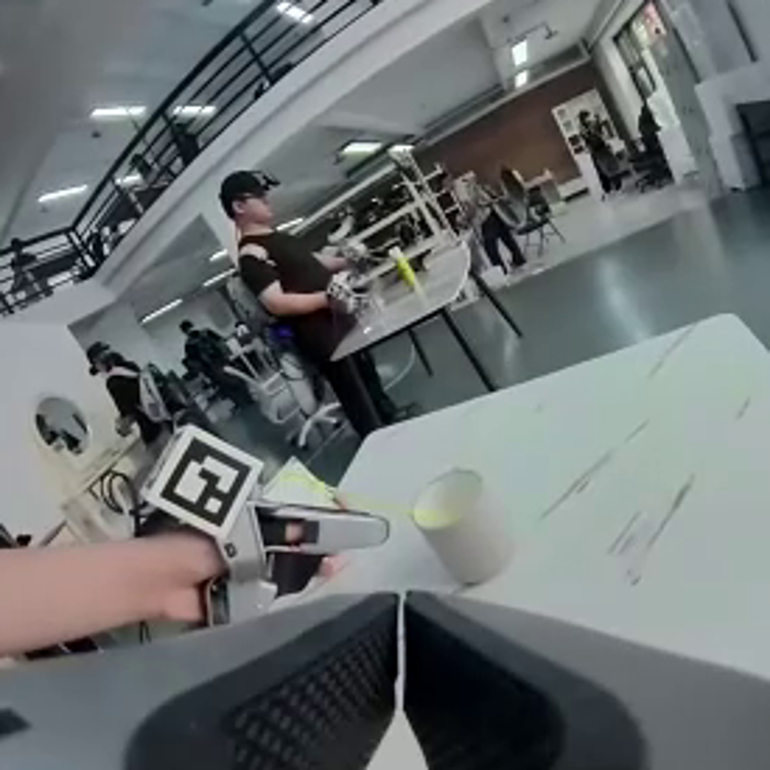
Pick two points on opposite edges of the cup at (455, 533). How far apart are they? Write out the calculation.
Real size ≈ 7.4 cm
Edge pixels: (432, 550), (494, 507)
Size in pixels = √((494 - 432)² + (550 - 507)²) = 75 px
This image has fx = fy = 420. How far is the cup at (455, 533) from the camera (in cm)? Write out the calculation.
Depth = focal length × real size / size in pixels = 420 × 7.4 / 75 = 41.4 cm
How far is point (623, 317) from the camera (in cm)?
240.6
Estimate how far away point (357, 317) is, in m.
2.117
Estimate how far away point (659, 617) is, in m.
0.291
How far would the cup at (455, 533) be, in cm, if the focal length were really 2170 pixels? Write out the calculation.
Depth = focal length × real size / size in pixels = 2170 × 7.4 / 75 = 214.1 cm
